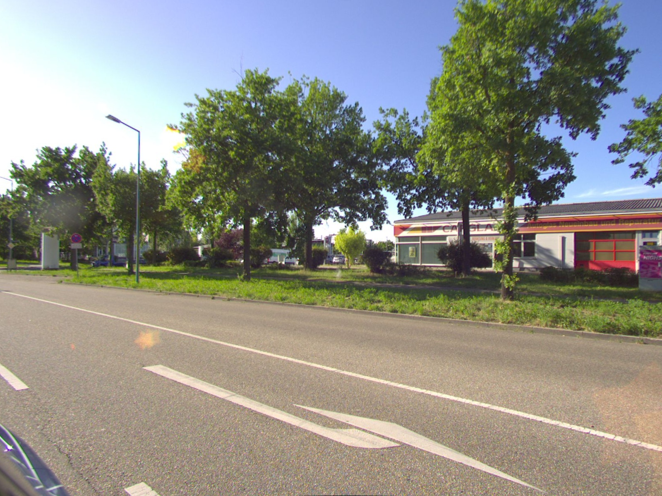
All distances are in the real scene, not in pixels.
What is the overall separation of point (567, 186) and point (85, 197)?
1341 inches

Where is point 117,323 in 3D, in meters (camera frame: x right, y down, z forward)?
(-5.07, 1.73, 10.06)

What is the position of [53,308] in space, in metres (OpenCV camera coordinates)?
(-8.40, 1.80, 12.89)

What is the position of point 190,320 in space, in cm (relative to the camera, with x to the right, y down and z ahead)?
(-352, 179, 1060)

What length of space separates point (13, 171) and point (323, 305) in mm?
33774

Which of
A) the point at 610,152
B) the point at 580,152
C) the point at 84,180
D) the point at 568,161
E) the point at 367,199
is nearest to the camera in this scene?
the point at 580,152

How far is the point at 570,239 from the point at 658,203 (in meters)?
6.04

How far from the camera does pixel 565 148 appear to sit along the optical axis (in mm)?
10244

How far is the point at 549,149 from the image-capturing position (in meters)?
10.4

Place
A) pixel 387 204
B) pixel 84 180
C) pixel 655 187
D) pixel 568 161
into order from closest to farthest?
pixel 568 161
pixel 655 187
pixel 387 204
pixel 84 180

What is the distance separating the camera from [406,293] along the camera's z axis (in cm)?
1537

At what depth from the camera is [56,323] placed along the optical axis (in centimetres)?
978

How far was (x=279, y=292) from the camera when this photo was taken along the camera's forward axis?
16167mm

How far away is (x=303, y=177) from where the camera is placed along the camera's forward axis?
18.1 metres

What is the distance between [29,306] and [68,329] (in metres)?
6.24

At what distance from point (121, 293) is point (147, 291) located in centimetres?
110

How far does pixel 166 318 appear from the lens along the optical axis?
10.9 meters

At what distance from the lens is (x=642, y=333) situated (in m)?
8.05

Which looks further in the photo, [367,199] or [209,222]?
[367,199]

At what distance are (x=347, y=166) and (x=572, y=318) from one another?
57.1ft

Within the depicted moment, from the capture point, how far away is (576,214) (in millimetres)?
27435

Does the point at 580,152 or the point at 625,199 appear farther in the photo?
the point at 625,199

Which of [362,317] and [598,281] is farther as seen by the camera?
[598,281]
